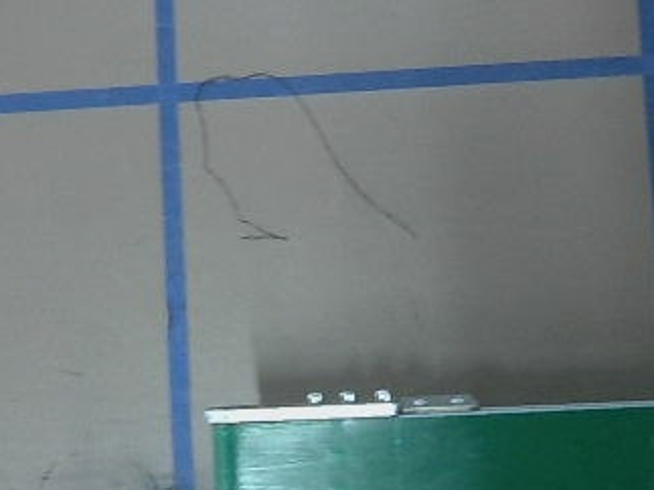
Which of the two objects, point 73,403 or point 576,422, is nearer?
point 576,422

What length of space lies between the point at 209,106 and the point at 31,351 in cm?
15.2

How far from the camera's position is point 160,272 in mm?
473

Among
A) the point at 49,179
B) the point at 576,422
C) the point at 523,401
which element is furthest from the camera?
the point at 49,179

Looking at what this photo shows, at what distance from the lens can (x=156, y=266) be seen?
1.552 feet

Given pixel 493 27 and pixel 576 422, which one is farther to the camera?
pixel 493 27

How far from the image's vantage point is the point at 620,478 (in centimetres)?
37.8

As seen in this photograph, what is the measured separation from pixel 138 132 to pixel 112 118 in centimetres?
1.5

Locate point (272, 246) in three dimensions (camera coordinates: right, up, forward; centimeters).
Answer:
(-2.7, -0.1, 47.0)

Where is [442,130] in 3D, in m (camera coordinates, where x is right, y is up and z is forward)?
(0.058, 0.057, 0.470)

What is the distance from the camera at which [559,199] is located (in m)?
0.461

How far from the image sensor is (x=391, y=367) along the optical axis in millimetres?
458

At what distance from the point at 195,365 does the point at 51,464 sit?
0.087 metres

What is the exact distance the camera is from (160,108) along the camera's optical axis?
1.582 feet

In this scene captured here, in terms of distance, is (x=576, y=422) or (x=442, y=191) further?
(x=442, y=191)

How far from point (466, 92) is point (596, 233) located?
0.314ft

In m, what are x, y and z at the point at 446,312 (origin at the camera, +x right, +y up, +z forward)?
(0.059, -0.034, 0.459)

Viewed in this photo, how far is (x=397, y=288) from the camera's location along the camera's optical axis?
1.517ft

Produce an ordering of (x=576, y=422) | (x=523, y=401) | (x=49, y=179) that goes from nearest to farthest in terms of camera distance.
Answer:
(x=576, y=422) → (x=523, y=401) → (x=49, y=179)

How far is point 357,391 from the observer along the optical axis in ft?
1.502

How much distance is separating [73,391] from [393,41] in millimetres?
237

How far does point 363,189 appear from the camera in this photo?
47.0cm

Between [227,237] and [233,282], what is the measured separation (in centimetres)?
2.3
